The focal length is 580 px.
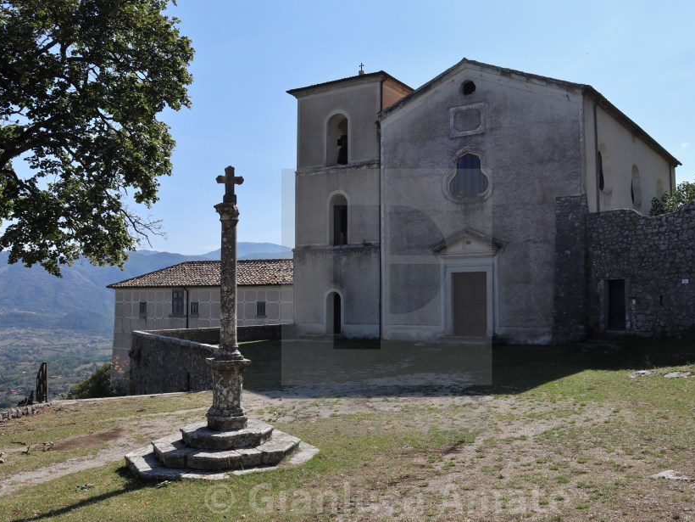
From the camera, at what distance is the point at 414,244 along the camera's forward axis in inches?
783

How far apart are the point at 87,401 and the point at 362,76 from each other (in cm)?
1550

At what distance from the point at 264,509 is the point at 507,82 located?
16.1 m

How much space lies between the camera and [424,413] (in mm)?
9263

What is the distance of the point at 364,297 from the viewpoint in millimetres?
21662

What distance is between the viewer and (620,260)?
15703 mm

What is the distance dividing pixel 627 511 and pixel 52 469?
6701mm

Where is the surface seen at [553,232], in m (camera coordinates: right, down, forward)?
(6.20, -0.84, 16.89)

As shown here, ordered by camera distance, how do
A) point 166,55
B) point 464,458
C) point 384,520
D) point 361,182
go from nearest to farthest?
1. point 384,520
2. point 464,458
3. point 166,55
4. point 361,182

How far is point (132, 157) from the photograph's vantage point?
12109mm

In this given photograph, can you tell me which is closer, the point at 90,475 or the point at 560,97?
the point at 90,475

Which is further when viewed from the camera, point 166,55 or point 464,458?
point 166,55

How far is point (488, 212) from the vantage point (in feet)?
60.0

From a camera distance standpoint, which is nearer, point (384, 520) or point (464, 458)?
point (384, 520)

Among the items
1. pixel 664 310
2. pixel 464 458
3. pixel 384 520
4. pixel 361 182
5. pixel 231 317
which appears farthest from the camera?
pixel 361 182

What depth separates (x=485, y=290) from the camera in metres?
18.8

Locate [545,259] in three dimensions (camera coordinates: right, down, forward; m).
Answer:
(5.98, -0.05, 17.01)

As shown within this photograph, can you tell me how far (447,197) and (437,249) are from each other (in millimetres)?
1771

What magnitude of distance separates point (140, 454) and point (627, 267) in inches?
528

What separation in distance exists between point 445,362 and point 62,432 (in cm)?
911

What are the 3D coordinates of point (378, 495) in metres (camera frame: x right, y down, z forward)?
(0.30, 2.26, 5.55)

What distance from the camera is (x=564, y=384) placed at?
11331mm

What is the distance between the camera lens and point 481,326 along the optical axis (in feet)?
61.9
